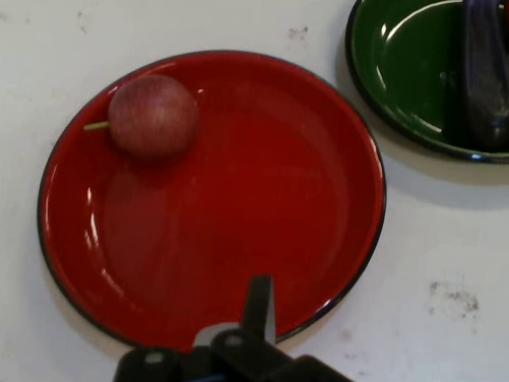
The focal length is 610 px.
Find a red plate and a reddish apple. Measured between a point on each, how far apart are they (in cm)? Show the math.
Red plate: pixel (273, 226), depth: about 45.8 cm
Reddish apple: pixel (152, 116), depth: about 45.0 cm
Difference across the image: about 12.0 cm
Depth difference = 45.8 - 45.0 = 0.8 cm
Total distance = sqrt(difference across the image^2 + depth difference^2) = sqrt(12.0^2 + 0.8^2) = 12.0 cm
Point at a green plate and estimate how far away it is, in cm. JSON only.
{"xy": [406, 54], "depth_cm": 53.8}
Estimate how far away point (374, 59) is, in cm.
52.9
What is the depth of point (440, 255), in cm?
44.9
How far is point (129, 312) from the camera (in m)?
0.420
